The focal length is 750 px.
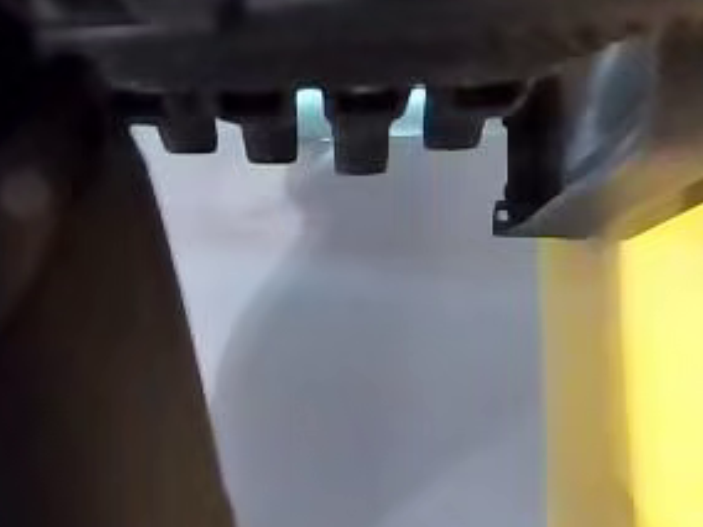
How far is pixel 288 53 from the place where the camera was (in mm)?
69

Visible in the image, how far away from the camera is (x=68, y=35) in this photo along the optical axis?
0.059 meters

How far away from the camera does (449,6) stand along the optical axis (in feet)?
0.204

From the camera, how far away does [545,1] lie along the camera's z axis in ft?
0.207

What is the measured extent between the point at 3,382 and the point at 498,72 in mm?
56

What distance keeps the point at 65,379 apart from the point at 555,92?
114 millimetres

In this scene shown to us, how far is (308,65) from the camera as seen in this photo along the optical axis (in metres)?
0.072

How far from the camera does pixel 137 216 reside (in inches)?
2.69

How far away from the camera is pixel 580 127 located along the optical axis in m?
0.138

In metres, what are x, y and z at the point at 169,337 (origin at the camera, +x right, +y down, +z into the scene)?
(-0.019, 0.008, 0.076)

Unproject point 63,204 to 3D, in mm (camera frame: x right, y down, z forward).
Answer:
(-22, -4, 55)

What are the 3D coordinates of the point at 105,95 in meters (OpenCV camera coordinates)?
(-0.024, -0.016, 0.070)

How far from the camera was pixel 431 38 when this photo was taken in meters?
0.068

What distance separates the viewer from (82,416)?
0.197 feet
